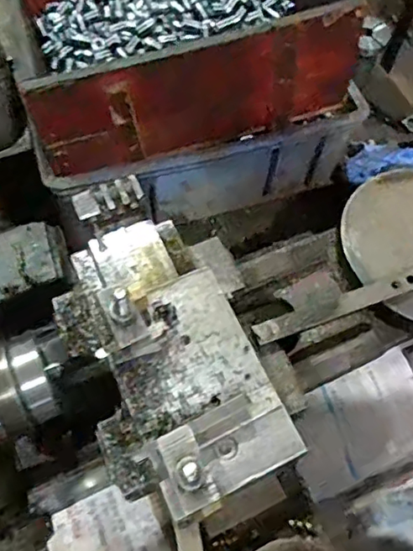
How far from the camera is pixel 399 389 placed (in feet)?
2.149

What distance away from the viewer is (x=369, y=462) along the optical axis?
2.149 ft

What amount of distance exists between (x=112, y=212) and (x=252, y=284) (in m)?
0.165

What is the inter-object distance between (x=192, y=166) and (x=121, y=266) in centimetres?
21.0

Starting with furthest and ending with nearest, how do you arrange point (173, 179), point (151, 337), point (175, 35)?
point (173, 179) → point (175, 35) → point (151, 337)

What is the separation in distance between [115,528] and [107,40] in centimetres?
52.5

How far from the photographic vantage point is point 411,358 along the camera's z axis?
2.160 ft

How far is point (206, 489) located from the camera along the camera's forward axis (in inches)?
15.55

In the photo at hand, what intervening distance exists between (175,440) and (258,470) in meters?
0.074

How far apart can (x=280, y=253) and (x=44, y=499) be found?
329 mm

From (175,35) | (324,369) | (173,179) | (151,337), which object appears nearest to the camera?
(151,337)

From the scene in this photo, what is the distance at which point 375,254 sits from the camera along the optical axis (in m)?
0.597

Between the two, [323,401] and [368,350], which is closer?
[368,350]

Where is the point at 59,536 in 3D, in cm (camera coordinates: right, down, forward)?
(-14.3, 25.3, 57.4)

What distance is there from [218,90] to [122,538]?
481 mm

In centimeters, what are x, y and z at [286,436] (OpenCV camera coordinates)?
(6.2, 12.4, 45.0)

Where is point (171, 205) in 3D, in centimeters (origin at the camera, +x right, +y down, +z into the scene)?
(-4.5, -9.0, 72.6)

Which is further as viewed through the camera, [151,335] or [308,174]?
[308,174]

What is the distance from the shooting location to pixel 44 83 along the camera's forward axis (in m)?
0.517

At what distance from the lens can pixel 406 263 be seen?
595 millimetres

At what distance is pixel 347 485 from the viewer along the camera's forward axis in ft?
2.126

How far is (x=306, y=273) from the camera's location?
622mm

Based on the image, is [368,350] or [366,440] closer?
[368,350]
